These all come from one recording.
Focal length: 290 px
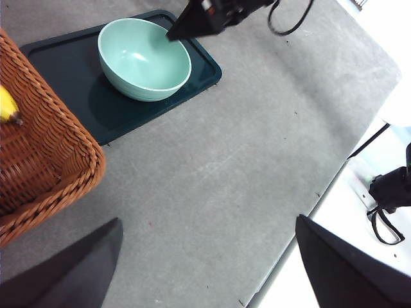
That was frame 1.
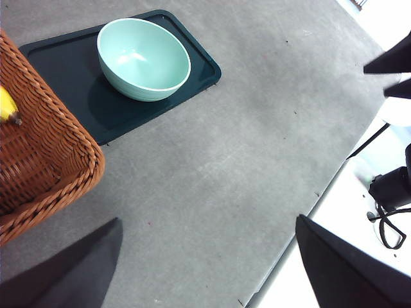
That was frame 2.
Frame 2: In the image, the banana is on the left.
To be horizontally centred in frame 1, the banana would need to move right.
